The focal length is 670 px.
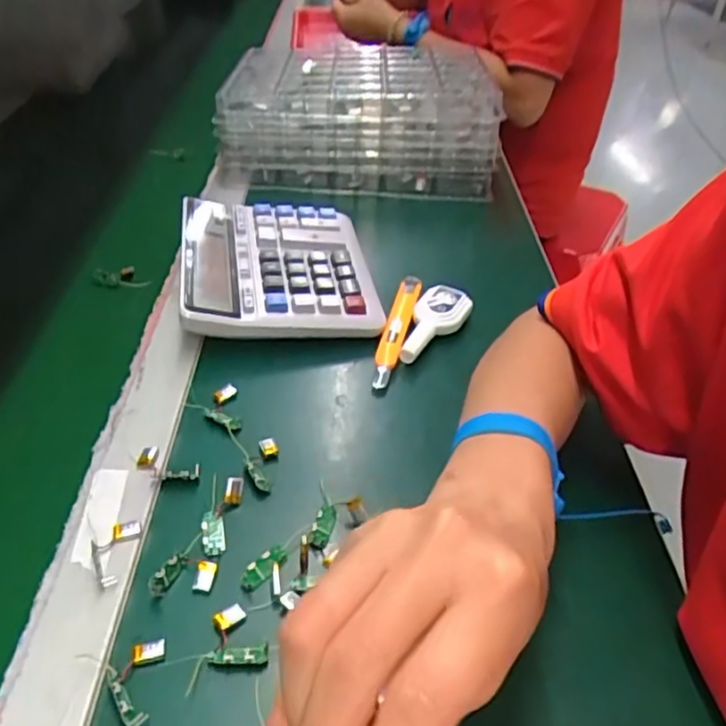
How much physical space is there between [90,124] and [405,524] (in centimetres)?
94.1

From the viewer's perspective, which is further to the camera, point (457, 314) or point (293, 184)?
point (293, 184)

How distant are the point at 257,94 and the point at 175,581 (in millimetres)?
516

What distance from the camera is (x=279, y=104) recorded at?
67.9cm

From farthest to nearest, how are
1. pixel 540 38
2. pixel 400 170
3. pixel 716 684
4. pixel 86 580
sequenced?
pixel 540 38 → pixel 400 170 → pixel 86 580 → pixel 716 684

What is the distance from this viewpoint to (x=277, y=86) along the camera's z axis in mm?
695

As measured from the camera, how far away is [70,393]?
0.65m

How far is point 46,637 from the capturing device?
330 millimetres

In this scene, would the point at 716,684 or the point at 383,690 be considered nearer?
the point at 383,690

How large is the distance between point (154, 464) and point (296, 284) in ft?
0.59

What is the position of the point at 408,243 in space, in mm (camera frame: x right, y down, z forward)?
(50, -134, 744)

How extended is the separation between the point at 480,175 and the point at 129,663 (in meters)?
0.56

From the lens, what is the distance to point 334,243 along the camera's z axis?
58.0 centimetres

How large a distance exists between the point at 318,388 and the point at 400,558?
0.926ft

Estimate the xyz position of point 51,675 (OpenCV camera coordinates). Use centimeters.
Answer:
(-14.7, 14.8, 31.5)

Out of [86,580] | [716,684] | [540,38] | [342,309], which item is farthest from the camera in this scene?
[540,38]

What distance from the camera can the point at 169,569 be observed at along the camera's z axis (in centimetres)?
35.6

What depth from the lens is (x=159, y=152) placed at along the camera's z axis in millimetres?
781

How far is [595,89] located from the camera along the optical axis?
992 millimetres

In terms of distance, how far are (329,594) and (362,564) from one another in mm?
13

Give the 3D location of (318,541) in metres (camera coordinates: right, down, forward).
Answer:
(-0.025, 0.100, 0.374)

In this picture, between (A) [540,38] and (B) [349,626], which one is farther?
(A) [540,38]

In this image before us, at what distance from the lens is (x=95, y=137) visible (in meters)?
0.98
